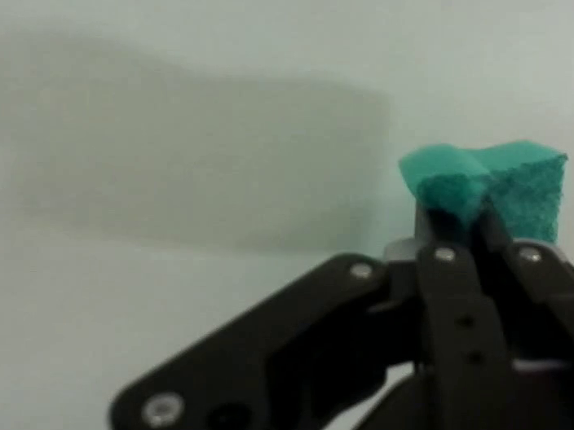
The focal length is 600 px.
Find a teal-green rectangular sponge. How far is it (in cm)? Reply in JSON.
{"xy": [512, 173], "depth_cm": 16.1}
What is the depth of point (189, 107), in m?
0.185
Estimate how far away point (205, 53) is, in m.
0.181
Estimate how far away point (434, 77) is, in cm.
20.6
